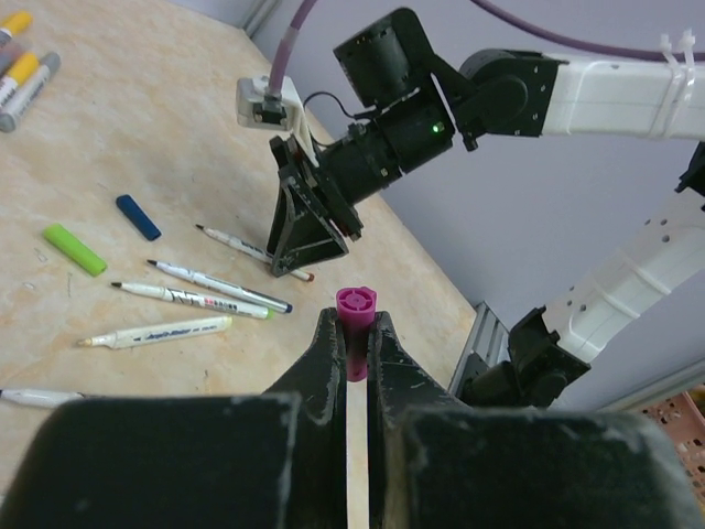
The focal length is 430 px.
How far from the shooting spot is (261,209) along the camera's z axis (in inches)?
19.32

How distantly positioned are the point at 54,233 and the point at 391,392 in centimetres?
29.2

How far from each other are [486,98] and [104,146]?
325mm

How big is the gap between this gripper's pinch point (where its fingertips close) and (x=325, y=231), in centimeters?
25.1

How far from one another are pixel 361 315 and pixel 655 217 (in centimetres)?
42.2

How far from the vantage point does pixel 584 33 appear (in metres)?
0.672

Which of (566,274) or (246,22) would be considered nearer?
(566,274)

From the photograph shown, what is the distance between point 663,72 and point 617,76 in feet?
0.117

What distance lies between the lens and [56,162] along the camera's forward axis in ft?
1.073

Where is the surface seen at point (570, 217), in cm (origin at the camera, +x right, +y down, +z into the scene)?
(37.2, -8.3, 75.0)

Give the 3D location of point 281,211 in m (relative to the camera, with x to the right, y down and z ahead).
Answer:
(-0.074, -0.052, 0.416)

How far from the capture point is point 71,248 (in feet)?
0.927

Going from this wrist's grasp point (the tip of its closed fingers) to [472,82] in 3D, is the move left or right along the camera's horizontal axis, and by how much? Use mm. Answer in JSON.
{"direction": "right", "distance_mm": 88}

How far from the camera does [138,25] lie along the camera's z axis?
0.547 meters

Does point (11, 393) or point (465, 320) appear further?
point (465, 320)

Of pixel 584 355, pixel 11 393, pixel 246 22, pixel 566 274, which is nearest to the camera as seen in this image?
pixel 11 393

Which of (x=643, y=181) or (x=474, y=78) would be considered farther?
(x=643, y=181)

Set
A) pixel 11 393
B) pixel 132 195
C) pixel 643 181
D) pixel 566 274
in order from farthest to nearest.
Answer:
pixel 566 274
pixel 643 181
pixel 132 195
pixel 11 393

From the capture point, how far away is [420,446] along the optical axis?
33 millimetres

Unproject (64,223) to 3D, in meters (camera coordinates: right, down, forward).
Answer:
(-0.207, -0.030, 0.300)

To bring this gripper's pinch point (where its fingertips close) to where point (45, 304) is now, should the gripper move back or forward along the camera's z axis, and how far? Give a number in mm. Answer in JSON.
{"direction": "forward", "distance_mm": 108}

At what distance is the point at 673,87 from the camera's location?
0.328 meters

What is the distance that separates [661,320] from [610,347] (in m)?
0.092

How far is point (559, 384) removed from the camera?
472 mm

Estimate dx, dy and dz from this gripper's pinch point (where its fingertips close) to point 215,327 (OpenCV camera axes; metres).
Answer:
(-0.111, 0.029, 0.180)

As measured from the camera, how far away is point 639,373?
756 millimetres
